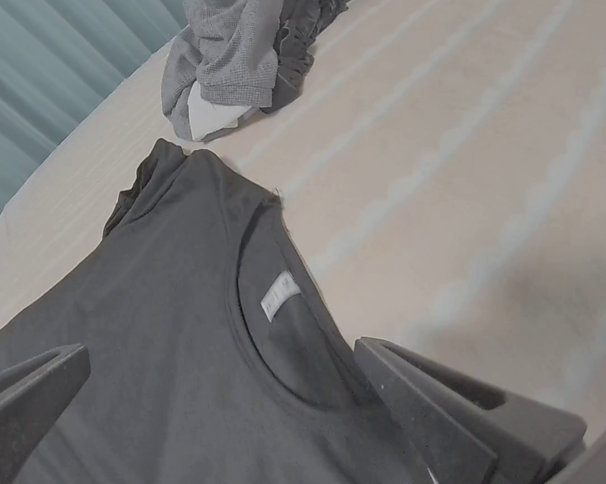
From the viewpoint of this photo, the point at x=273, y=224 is 237 mm away.
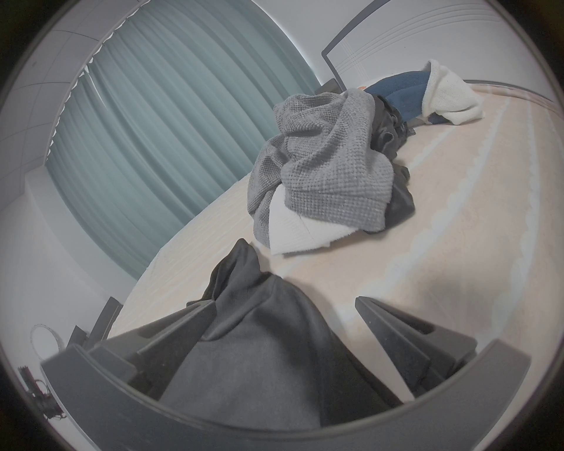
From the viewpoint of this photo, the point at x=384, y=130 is 134 mm away.
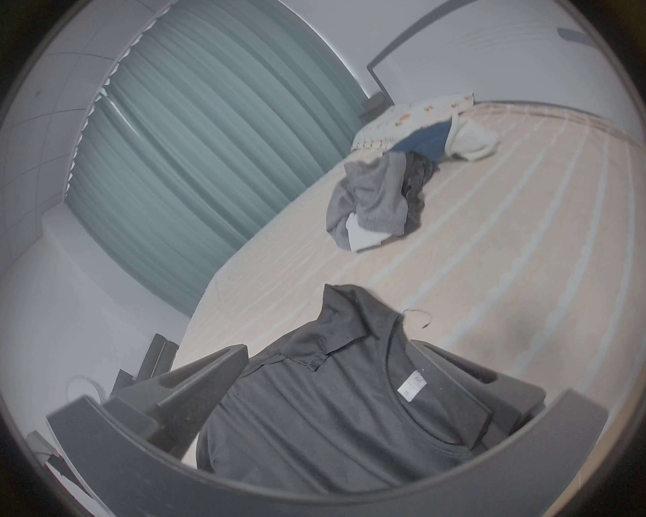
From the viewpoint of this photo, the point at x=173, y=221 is 1399 mm away.
